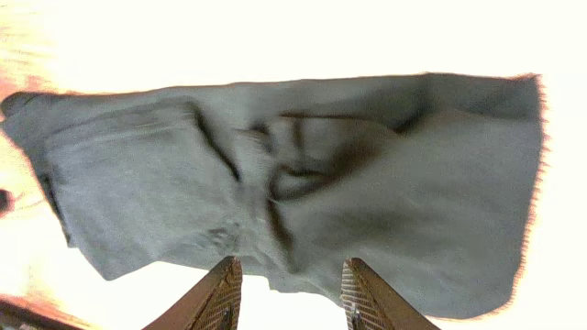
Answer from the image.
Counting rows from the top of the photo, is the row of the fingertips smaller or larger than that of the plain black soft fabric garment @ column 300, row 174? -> larger
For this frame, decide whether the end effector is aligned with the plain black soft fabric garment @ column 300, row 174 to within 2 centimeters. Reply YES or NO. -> NO
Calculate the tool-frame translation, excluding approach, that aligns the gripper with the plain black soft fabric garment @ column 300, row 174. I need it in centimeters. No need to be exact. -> right by 1 / down by 4
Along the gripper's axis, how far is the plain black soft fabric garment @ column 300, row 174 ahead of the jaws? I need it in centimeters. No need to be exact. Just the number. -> 14
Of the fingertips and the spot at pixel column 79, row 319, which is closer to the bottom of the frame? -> the spot at pixel column 79, row 319
